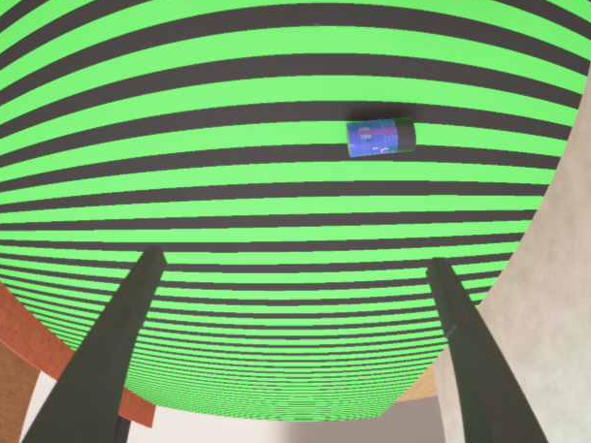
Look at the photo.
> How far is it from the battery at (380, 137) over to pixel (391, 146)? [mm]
11 mm
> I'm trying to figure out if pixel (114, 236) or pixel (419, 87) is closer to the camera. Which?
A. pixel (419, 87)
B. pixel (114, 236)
A. pixel (419, 87)
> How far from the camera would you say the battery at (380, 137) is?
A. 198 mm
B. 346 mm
A. 198 mm
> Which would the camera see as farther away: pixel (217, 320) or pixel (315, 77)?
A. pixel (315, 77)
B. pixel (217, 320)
B. pixel (217, 320)
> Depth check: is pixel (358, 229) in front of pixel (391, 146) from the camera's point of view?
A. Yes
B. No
B. No
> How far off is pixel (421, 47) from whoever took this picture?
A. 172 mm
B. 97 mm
A. 172 mm
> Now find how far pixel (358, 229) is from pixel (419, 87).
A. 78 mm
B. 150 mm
B. 150 mm
